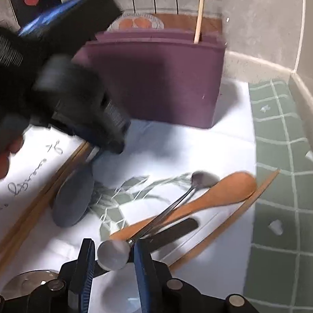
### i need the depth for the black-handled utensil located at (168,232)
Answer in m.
That's 0.162 m.

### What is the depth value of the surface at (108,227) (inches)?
Somewhere near 6.5 in.

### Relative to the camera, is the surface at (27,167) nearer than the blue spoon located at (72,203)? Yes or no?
no

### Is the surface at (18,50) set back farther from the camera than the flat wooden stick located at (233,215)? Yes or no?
no

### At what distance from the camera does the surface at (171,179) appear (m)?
Approximately 0.202 m.

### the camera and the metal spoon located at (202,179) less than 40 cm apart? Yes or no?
yes

